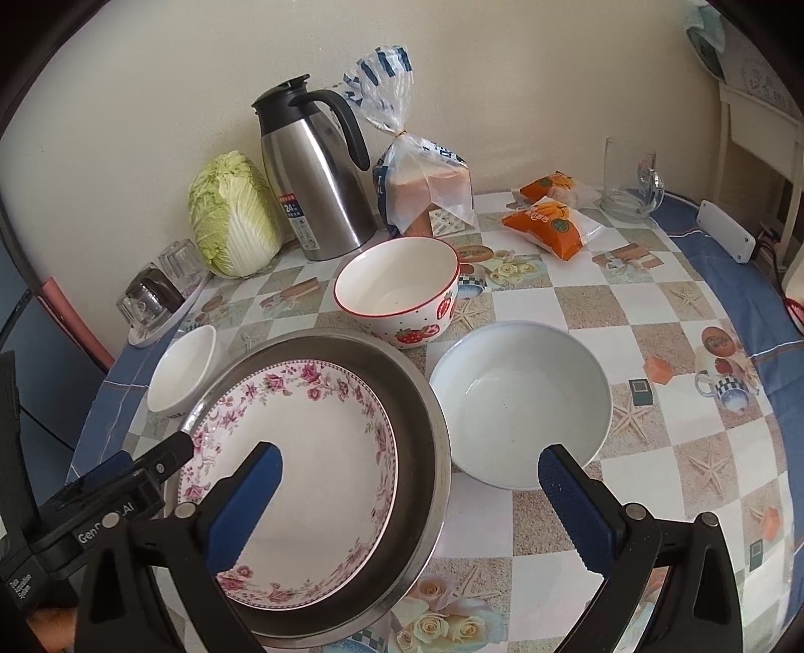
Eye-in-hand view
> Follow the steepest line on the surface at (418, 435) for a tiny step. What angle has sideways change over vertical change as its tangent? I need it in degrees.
75
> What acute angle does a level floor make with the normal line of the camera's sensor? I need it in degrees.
44
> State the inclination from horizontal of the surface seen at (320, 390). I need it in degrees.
41
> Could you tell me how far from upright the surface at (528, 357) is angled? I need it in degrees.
37
